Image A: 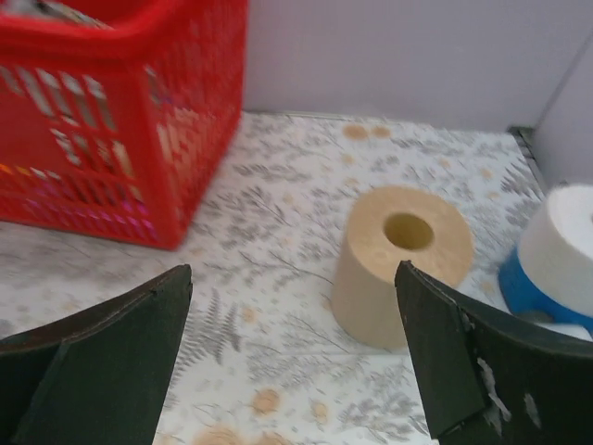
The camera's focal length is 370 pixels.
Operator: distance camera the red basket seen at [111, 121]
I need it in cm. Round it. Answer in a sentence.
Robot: Its depth is about 25 cm.
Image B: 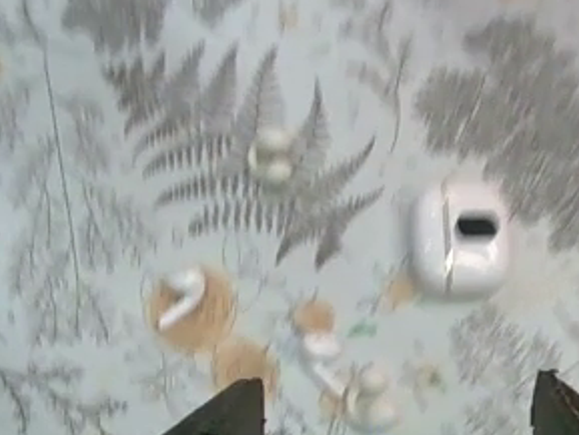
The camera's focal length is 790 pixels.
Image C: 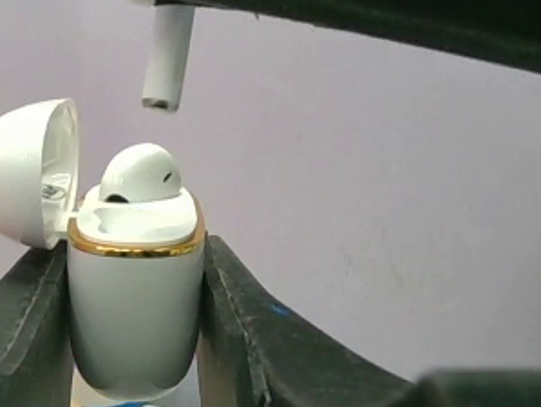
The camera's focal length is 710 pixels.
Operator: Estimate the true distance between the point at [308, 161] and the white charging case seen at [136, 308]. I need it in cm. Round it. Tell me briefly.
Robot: Just about 62 cm.
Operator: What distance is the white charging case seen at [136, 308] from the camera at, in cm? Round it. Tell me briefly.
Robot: Maybe 11 cm.
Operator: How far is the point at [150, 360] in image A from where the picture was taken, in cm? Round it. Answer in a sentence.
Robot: I'd estimate 11 cm.
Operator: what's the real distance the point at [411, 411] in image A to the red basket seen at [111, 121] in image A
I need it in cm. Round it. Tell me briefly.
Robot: ~32 cm
